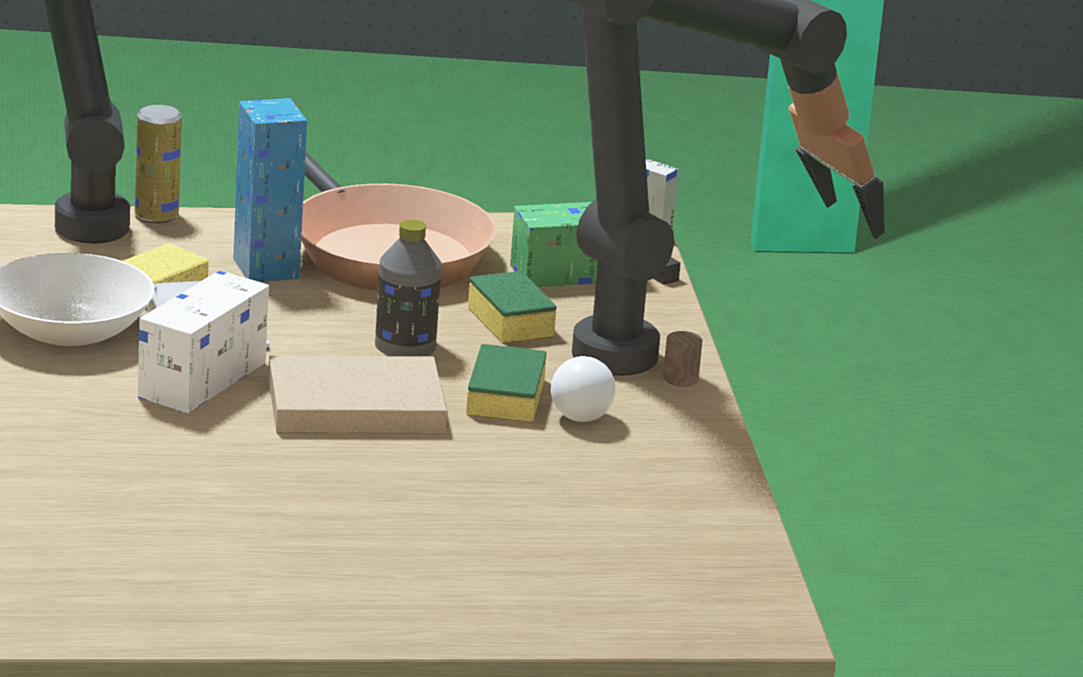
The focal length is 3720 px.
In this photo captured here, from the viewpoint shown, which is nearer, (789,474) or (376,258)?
(376,258)

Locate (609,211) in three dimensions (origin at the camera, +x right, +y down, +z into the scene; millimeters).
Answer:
(75, -139, 4071)

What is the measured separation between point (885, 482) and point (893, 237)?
1007mm

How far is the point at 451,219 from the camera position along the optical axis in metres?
4.449

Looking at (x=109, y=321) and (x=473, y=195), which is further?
(x=473, y=195)

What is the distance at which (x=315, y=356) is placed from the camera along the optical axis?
406.3cm

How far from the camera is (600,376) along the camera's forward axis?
3993 mm

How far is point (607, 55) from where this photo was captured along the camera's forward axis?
13.011ft

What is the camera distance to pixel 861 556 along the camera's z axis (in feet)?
18.784

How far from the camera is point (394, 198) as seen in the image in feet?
14.666

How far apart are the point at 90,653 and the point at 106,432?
1.525ft

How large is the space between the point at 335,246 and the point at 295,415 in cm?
48.9

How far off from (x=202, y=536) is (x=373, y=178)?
10.670 feet

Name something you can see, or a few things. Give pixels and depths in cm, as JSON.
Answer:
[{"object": "bowl", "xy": [72, 297], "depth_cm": 419.5}, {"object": "can", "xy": [157, 163], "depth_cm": 439.3}]

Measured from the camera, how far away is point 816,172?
4.352 meters

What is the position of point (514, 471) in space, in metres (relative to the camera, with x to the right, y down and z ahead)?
(-0.028, 0.140, 3.909)

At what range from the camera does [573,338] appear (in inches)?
163.95

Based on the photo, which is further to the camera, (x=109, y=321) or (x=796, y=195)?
(x=796, y=195)
